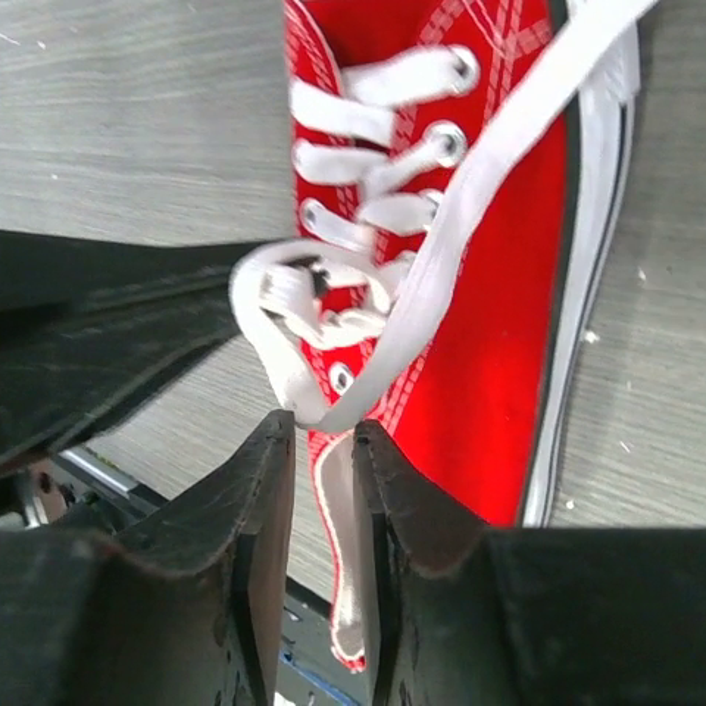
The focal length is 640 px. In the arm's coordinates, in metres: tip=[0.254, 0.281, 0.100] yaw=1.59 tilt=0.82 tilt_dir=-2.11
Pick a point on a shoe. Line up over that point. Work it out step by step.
Shoe: pixel (494, 337)
Going straight down, the gripper lands at: (322, 426)
Gap right in the image ≈ 0.016 m
Gap up in the image ≈ 0.012 m
Image right, in the arm's axes = (cos(yaw), sin(yaw)) = (cos(1.59), sin(1.59)) = (-0.019, 1.000)
Image up, in the arm's axes = (-sin(yaw), cos(yaw)) = (-1.000, -0.019)
Move = gap right × image right + gap up × image up = 0.016 × (-0.019, 1.000) + 0.012 × (-1.000, -0.019) = (-0.012, 0.016) m
New position = tip + move = (0.254, 0.281) + (-0.012, 0.016) = (0.242, 0.297) m
Distance to move = √((-0.012)² + 0.016²) = 0.02000 m
Lined up to begin with (within 0.02 m)? 0.02000 ≥ 0.02, so no
